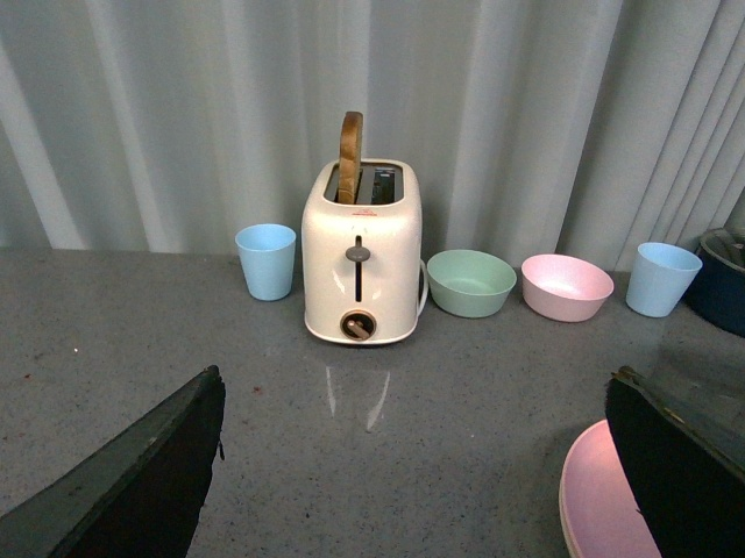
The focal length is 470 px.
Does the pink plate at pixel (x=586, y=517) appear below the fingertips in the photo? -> Yes.
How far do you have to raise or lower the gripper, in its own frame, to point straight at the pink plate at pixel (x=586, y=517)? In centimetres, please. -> You'd move 26.7 cm down.
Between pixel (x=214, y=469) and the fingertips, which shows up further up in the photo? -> In the photo, the fingertips appear further up.
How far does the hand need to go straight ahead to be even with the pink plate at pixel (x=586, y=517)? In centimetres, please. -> 14.2 cm ahead.
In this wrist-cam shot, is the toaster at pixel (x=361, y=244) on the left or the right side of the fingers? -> Pretty sure it's left.
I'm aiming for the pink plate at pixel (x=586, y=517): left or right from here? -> Right, I think.
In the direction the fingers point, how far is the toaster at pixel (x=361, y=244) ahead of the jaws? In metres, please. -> It's 0.340 m.
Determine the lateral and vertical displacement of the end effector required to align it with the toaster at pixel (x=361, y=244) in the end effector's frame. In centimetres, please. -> Move 1.9 cm left and 12.5 cm down.
